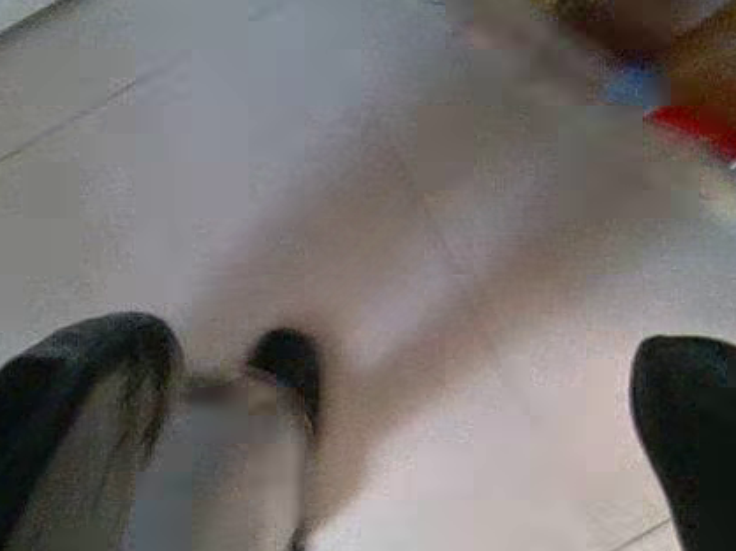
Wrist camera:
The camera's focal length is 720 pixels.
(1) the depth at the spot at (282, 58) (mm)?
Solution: About 622mm.
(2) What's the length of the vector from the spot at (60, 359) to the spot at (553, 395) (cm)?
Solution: About 58.6cm.
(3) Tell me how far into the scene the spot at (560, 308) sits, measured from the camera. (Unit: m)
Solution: About 0.617m.
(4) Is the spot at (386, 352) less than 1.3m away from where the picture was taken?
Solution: Yes.
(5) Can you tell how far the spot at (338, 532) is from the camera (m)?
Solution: About 0.627m.
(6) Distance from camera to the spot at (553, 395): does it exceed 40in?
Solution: No.
